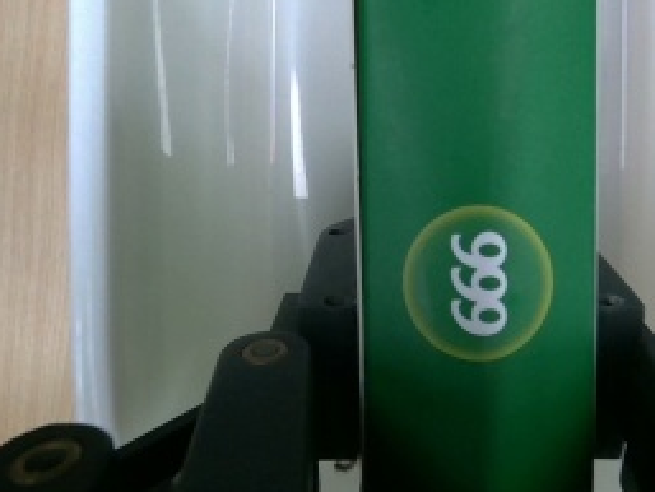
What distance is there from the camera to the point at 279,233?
23.1 cm

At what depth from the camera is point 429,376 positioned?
0.221 ft

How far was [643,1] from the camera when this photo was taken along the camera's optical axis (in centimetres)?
21.4

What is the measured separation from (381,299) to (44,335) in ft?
0.711

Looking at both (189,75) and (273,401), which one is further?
(189,75)

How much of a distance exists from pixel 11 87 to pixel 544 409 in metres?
0.246

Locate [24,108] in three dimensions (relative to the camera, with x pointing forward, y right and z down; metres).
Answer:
(0.240, -0.121, -0.056)

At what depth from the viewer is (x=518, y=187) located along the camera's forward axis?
6.3 centimetres

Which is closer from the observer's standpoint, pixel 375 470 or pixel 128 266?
pixel 375 470

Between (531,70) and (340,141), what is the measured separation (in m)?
0.168

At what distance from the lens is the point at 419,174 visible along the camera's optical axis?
0.214ft

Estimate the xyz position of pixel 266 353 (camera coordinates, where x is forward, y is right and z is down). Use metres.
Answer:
(0.077, -0.008, 0.015)

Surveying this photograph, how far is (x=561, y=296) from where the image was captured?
64mm

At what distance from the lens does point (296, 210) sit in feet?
0.755

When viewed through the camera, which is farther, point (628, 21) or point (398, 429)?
point (628, 21)

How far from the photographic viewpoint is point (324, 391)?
0.083 m

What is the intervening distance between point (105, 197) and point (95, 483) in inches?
6.75

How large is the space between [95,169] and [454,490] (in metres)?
0.187

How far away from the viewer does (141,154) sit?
219mm

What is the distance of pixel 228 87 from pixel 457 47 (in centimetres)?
17.9

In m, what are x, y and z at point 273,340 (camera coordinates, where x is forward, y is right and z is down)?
(0.080, -0.007, 0.013)
